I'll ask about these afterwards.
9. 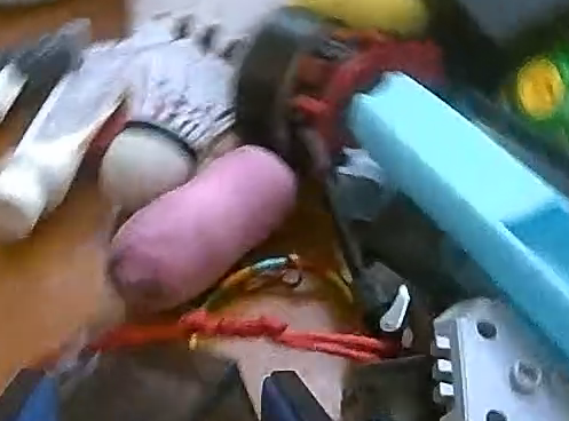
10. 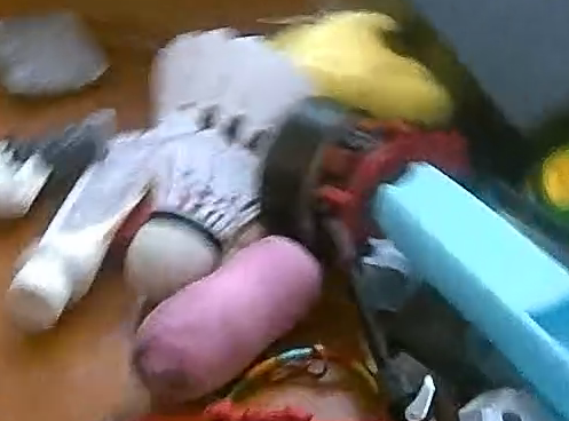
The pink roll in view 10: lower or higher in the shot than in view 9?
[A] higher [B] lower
[B]
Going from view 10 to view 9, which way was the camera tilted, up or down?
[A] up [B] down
[B]
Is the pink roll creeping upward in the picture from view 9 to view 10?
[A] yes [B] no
[B]
